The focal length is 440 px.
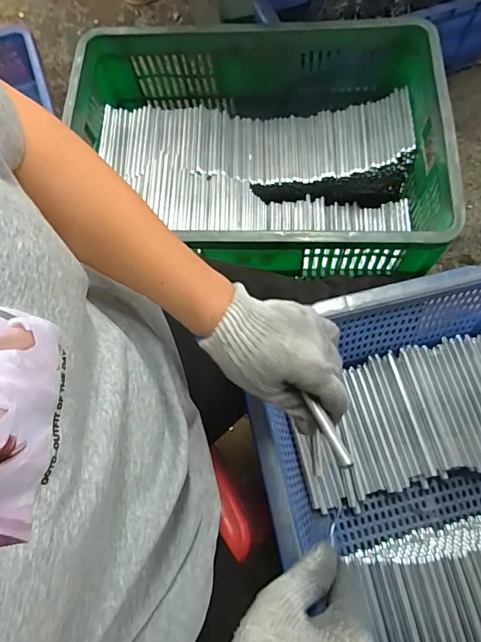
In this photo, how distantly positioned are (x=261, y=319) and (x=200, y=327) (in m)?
0.05

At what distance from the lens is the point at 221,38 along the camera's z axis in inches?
31.15

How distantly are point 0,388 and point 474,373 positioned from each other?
49.7cm

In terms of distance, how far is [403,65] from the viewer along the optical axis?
0.78 meters

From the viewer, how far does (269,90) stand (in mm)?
898

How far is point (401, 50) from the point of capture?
75.9cm

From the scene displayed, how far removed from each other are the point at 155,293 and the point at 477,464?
398mm

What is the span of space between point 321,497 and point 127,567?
27.6 centimetres

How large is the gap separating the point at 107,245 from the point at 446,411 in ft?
1.36

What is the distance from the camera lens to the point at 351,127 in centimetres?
83.8

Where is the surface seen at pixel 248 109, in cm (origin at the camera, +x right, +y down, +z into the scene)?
(2.0, -44.9, 93.8)

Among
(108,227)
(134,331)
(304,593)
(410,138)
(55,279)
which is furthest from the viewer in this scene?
(410,138)

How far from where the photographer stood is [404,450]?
0.50 meters

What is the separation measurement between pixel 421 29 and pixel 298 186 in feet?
1.04

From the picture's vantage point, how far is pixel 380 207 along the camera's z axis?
842 mm

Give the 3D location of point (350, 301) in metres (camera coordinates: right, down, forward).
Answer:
(0.113, -0.020, 0.444)

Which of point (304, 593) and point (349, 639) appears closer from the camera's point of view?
point (349, 639)

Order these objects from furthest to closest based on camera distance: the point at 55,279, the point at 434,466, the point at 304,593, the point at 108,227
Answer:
the point at 434,466, the point at 108,227, the point at 304,593, the point at 55,279

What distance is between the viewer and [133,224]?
31.7 cm

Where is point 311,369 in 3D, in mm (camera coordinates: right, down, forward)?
(54, 36, 325)

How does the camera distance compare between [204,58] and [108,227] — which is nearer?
[108,227]

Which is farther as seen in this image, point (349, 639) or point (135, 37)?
point (135, 37)

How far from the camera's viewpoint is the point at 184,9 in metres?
1.19
